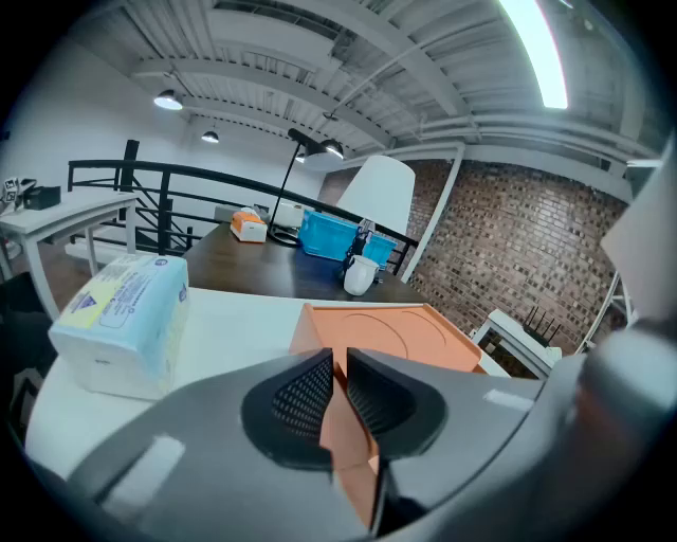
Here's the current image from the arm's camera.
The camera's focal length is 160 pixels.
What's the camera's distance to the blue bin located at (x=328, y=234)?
2.0 feet
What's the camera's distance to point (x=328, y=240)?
2.0 feet
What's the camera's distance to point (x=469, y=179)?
5.4 feet
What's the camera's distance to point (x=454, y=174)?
5.8 feet
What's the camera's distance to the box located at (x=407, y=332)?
0.7 feet
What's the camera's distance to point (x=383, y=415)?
0.2 feet
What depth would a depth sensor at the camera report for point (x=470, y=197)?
5.4 feet
